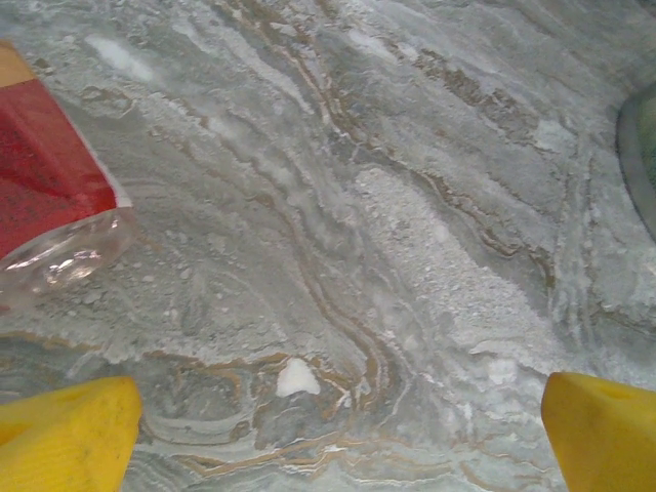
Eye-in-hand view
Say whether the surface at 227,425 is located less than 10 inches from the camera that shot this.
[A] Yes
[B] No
[A] Yes
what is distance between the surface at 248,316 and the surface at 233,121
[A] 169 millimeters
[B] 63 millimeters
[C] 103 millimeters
[C] 103 millimeters
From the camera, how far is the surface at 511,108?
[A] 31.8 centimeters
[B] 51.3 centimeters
[A] 31.8 centimeters
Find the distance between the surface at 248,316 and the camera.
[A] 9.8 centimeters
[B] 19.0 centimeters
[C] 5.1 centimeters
[B] 19.0 centimeters
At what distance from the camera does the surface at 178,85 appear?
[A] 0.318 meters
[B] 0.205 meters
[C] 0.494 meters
[B] 0.205 meters
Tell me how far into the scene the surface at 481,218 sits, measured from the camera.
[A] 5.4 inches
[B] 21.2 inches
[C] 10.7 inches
[C] 10.7 inches
